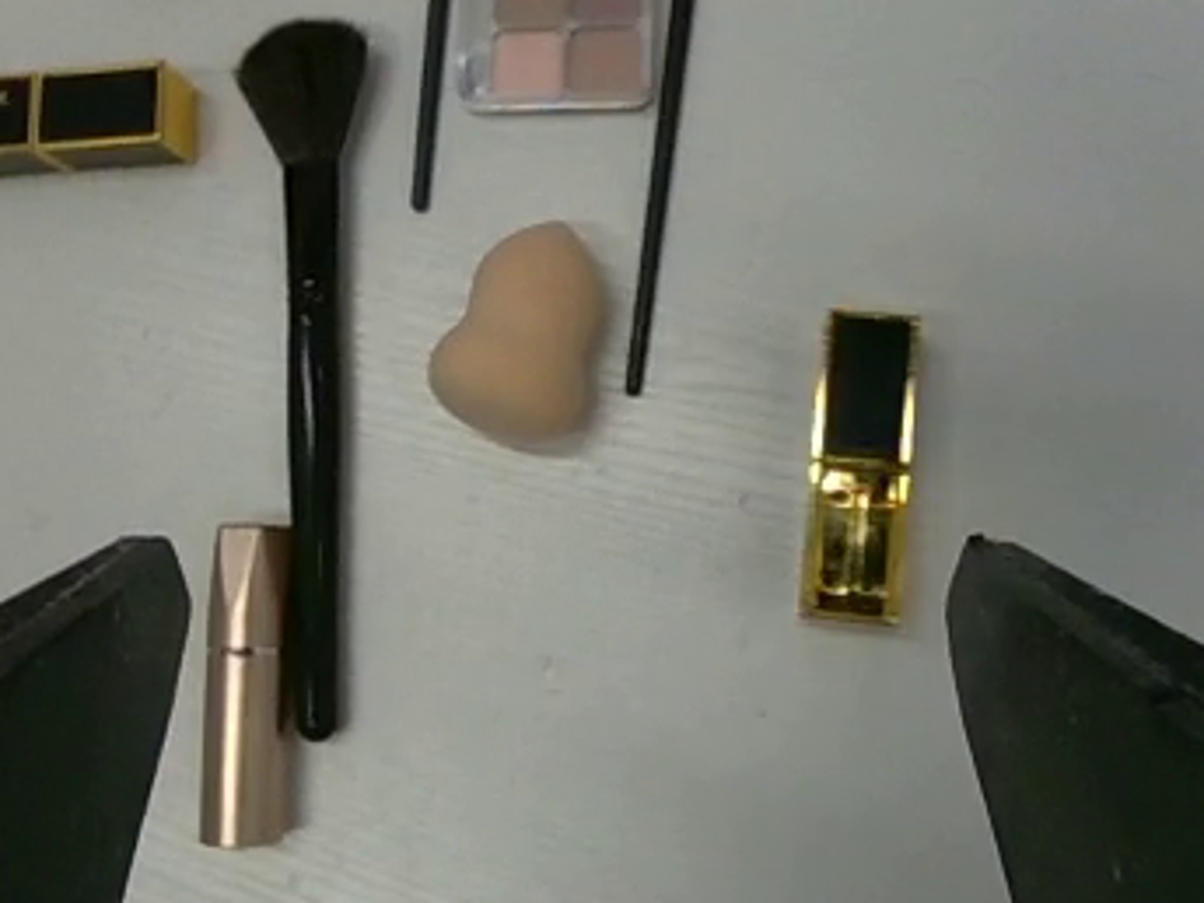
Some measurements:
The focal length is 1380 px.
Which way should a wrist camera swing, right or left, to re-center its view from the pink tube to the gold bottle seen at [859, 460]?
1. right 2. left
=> 1. right
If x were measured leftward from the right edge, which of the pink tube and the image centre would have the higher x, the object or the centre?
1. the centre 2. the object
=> 2. the object
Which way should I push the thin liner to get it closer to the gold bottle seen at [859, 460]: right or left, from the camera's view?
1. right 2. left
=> 1. right
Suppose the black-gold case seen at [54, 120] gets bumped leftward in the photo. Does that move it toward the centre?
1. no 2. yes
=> 1. no
